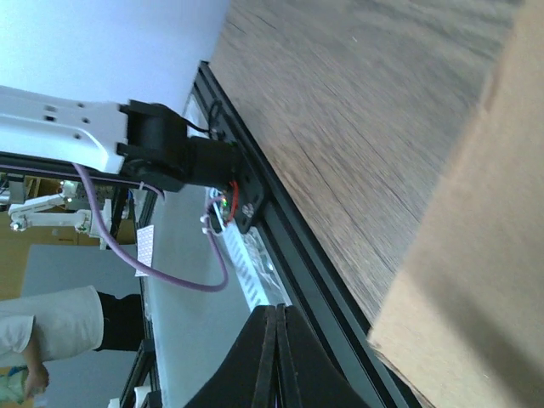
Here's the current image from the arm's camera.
Is the box @ [457, 331] positioned less than 10 inches from the arm's fingertips? Answer yes or no.
Yes
